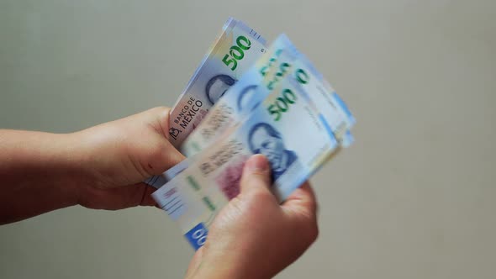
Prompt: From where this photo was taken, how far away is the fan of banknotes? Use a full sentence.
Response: Relative to the camera, the fan of banknotes sits at a depth of 0.465 m.

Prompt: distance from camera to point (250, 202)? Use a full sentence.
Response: From where the picture was taken, point (250, 202) is about 0.413 m away.

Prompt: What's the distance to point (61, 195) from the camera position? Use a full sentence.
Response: Relative to the camera, point (61, 195) sits at a depth of 0.518 m.

